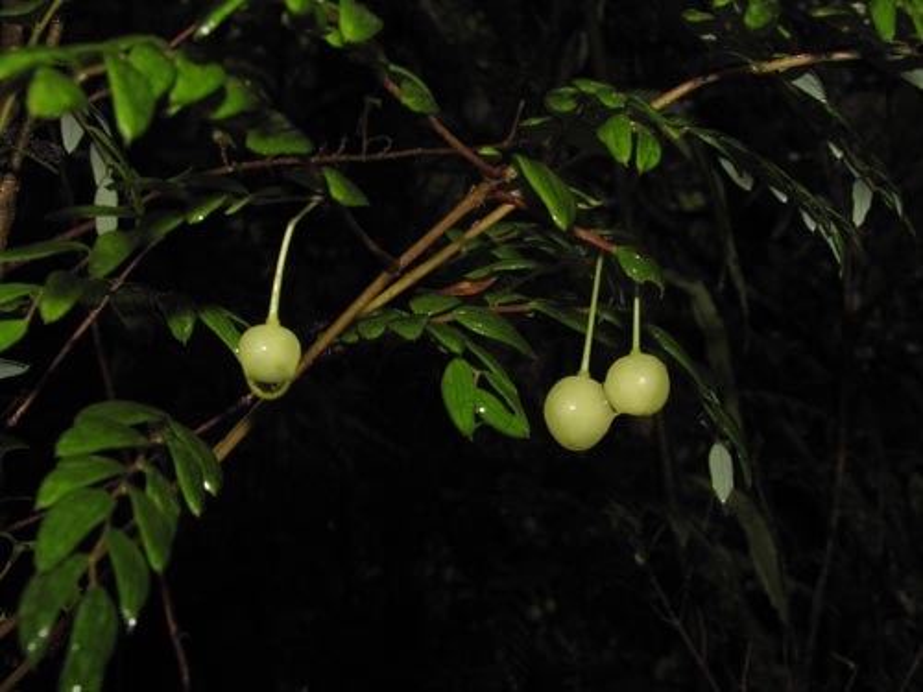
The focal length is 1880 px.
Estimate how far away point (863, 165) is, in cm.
30.5
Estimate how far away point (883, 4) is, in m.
0.256
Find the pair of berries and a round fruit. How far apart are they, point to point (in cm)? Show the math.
Pair of berries: pixel (604, 399), depth: about 29.7 cm
Round fruit: pixel (576, 412), depth: about 29.4 cm
Difference in the image plane: about 0.5 cm
Depth difference = 29.7 - 29.4 = 0.3 cm
Distance = sqrt(difference in the image plane^2 + depth difference^2) = sqrt(0.5^2 + 0.3^2) = 0.6 cm
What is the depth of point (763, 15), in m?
0.264
